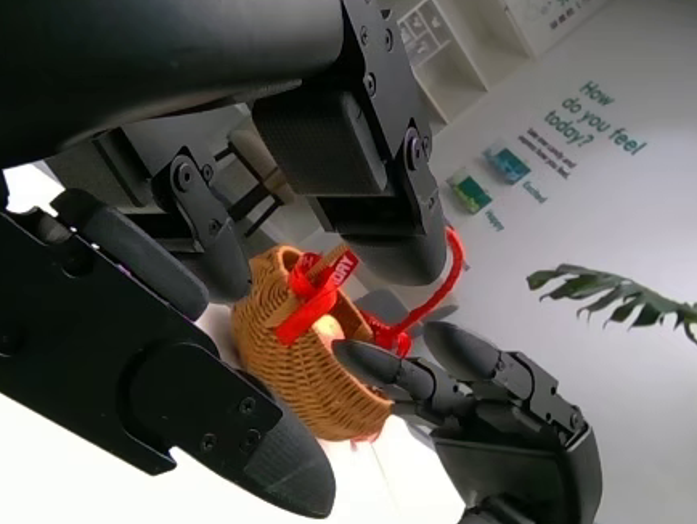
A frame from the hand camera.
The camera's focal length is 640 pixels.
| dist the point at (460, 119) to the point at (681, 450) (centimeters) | 233 |
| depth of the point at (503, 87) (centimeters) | 397 |
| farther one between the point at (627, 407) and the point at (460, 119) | point at (460, 119) |
